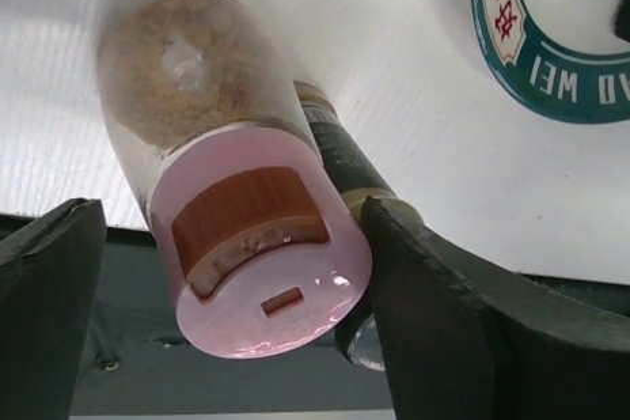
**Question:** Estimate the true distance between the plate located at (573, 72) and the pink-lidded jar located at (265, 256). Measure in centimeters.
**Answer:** roughly 19.5 cm

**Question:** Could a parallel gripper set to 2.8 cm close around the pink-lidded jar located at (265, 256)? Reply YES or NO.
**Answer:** NO

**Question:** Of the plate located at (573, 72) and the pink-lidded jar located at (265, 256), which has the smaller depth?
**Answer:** The closer one is the pink-lidded jar.

